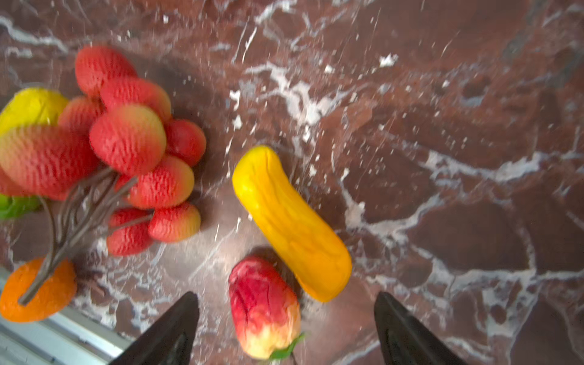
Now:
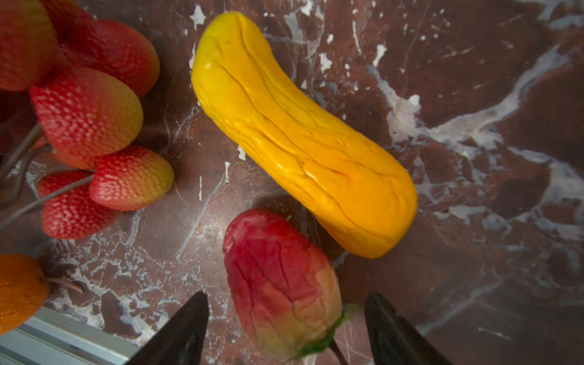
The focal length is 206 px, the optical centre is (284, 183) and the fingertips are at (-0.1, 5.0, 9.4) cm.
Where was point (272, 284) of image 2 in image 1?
[261, 310]
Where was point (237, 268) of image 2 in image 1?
[238, 295]
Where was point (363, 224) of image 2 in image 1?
[318, 282]
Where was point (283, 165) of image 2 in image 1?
[278, 240]
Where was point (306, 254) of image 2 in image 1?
[283, 294]
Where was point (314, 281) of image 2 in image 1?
[286, 313]
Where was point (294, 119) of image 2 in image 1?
[289, 215]
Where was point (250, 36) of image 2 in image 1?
[271, 165]
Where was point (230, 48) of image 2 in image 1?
[259, 170]
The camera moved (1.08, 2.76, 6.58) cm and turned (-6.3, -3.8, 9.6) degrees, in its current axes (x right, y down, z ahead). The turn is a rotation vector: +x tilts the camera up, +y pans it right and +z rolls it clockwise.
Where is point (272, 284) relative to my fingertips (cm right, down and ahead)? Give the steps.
Same point in image 1: (261, 310)
Lens distortion: small, but non-square pixels can throw off triangulation
Depth by eye: about 8.5 cm
Right of the camera: about -0.5 cm
Down from the camera: about 3.9 cm
From the fingertips = (right, down, depth) - fingertips = (-0.5, 3.9, 8.5) - (-0.1, 5.0, 9.4) = (-0.4, -1.1, -0.9) cm
If I closed now, would that point be between the fingertips? maybe
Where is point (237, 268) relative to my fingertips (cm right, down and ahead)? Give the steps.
Same point in image 1: (238, 295)
Lens distortion: small
Without the rotation = (238, 295) rotated by (6.3, 3.8, -9.6) degrees = (270, 271)
Parallax in x = 270 - 237 = 33 px
Pixels from centre = 270 - 284 = -14 px
Depth = (focal length * move right - pixels from centre * move ahead) / parallax = (206 * 1.08 - (-14) * 6.58) / 33 = (222.48 - (-92.12)) / 33 = 314.6 / 33 = 9.5 cm
Right of the camera: about -2.2 cm
Down from the camera: about 3.7 cm
From the fingertips = (right, down, depth) - fingertips = (-2.2, 3.7, 9.5) - (-0.1, 5.0, 9.4) = (-2.1, -1.3, 0.1) cm
If I closed now, would that point be between the fingertips? maybe
